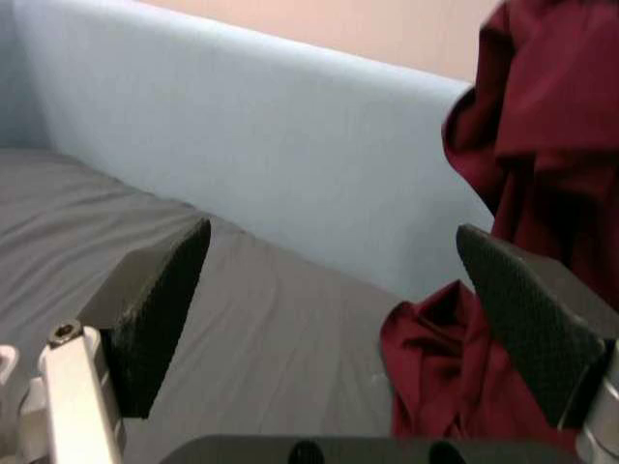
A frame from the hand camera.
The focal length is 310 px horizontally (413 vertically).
3D dist the point at column 419, row 362 to the point at column 173, row 275: 45.3 cm
excess range of the point at column 80, row 101 relative to the point at column 173, row 275: 76.6 cm
the point at column 291, row 102 vs the point at column 419, row 362 depth delta: 23.8 cm
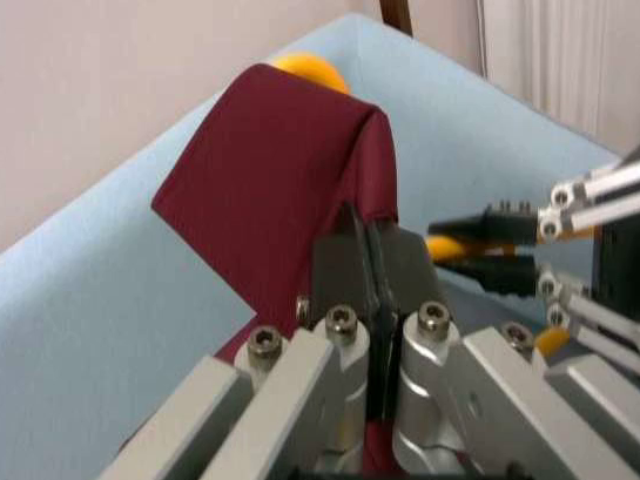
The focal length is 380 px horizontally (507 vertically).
3D dist the point at column 498, row 29 to the point at column 40, row 447: 111.4 cm
excess range of the point at column 40, row 447 relative to the point at column 532, row 230: 26.0 cm
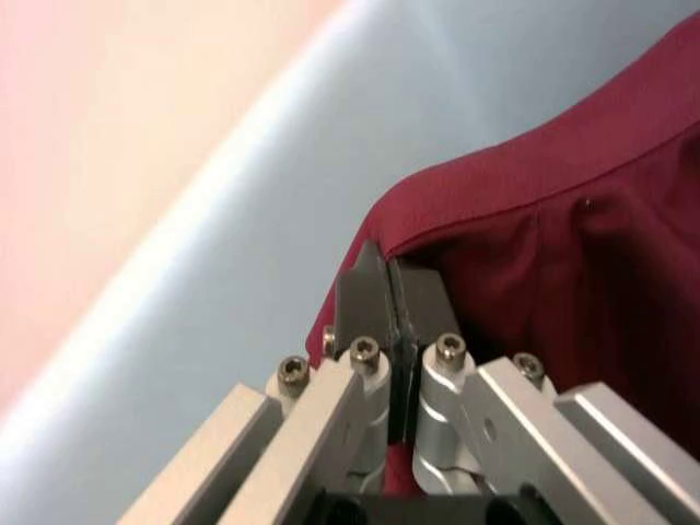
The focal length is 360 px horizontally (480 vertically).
3D dist the point at column 30, row 374 to the point at column 108, row 271: 9.8 cm
excess range of the point at column 108, row 271 relative to the point at column 30, row 374: 5.2 cm
